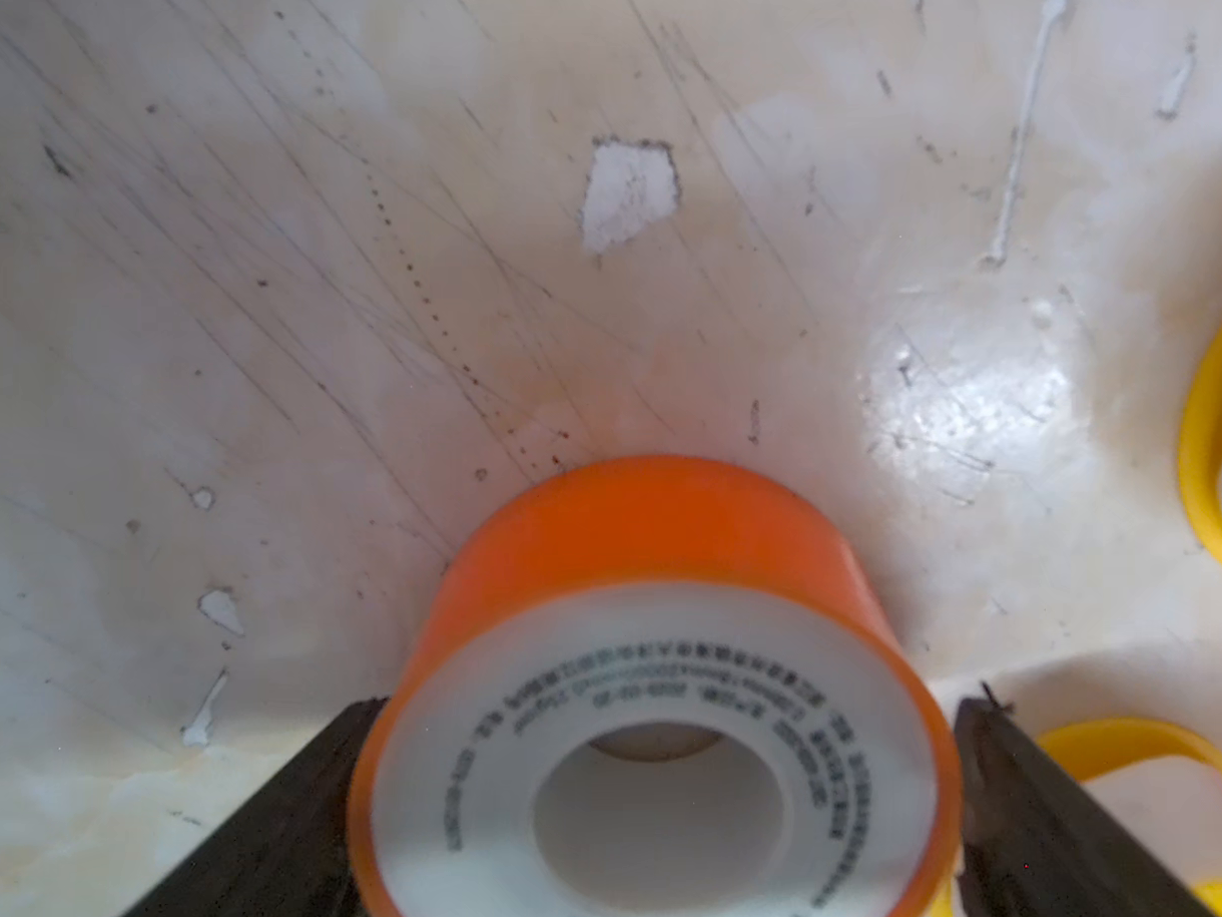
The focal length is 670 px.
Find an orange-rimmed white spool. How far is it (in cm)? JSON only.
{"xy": [703, 676], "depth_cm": 6.9}
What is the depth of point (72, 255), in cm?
7.8
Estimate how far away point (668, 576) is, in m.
0.067
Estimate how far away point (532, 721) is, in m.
0.070
